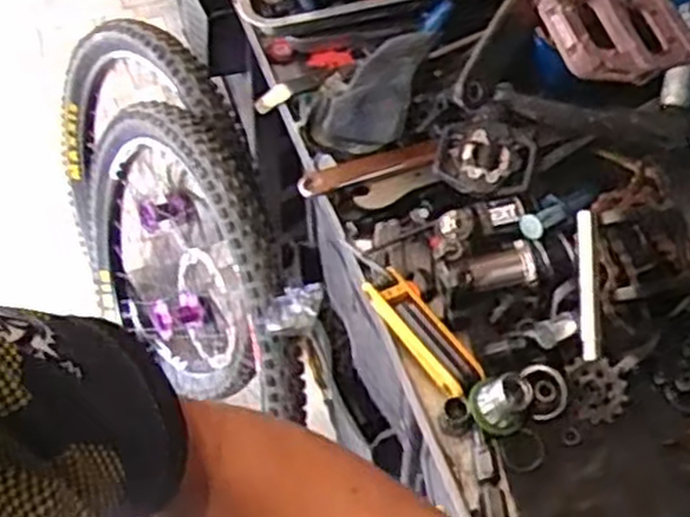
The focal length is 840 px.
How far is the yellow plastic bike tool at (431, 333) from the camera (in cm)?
73.9
